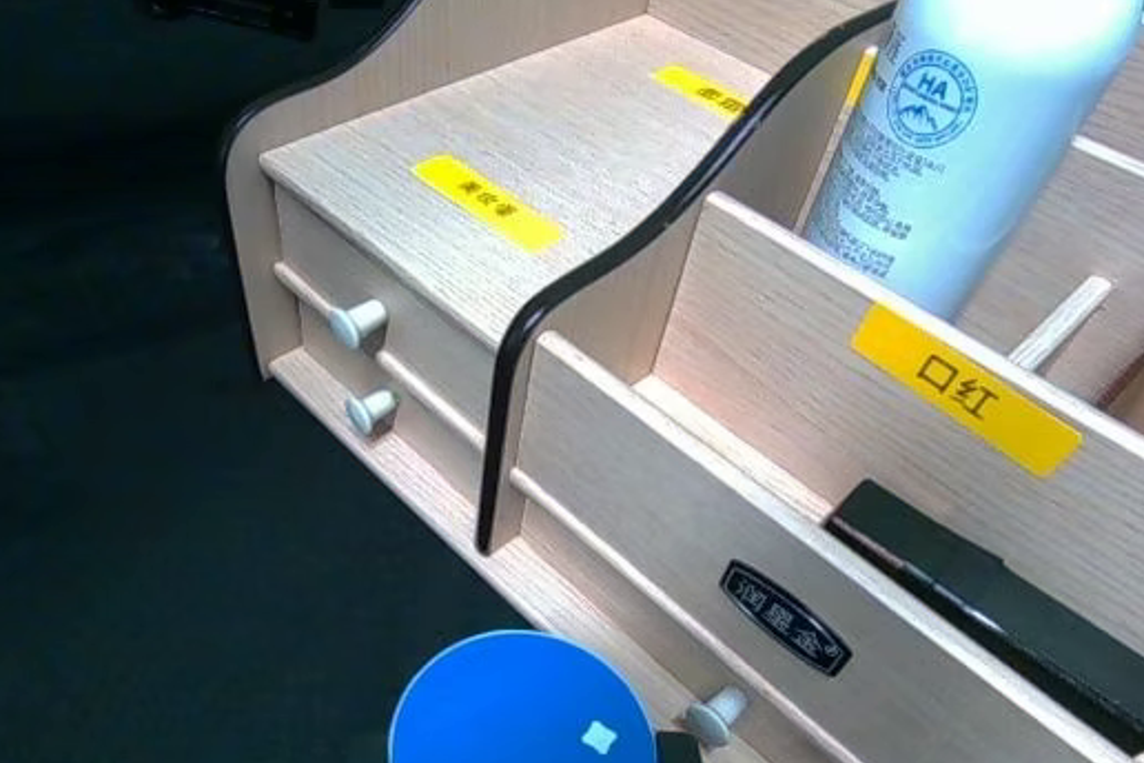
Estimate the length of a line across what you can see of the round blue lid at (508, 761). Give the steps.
Real size ~ 4.8 cm
Endpoints: (389, 761), (655, 761)
Size in pixels = 655 - 389 = 266 px
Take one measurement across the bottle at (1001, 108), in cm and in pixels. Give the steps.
Real size ~ 4.2 cm
Endpoints: (888, 40), (1066, 148)
Size in pixels = sqrt((1066 - 888)**2 + (148 - 40)**2) = 208 px
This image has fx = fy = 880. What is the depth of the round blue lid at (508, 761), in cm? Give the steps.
Depth = focal length * real size / size in pixels = 880 * 4.8 / 266 = 15.9 cm
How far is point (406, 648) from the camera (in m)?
0.246
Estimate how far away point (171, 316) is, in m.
0.327
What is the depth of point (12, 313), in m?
0.322
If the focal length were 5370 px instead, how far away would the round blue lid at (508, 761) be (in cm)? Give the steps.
Depth = focal length * real size / size in pixels = 5370 * 4.8 / 266 = 96.9 cm
